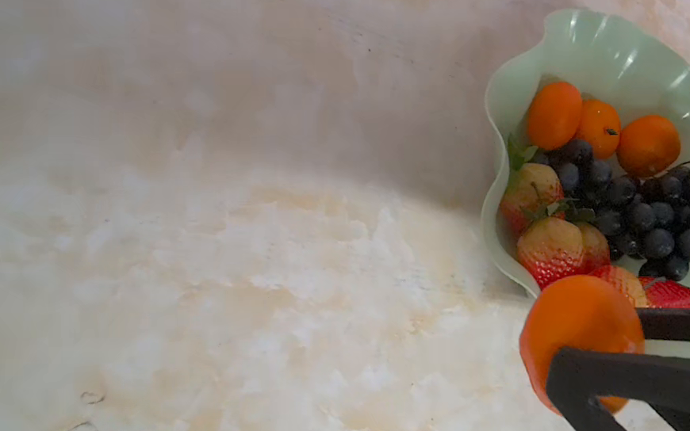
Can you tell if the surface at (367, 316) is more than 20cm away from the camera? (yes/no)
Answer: Yes
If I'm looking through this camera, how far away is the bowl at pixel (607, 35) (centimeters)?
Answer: 33.6
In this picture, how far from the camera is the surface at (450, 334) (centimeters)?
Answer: 31.8
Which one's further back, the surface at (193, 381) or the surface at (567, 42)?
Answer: surface at (567, 42)
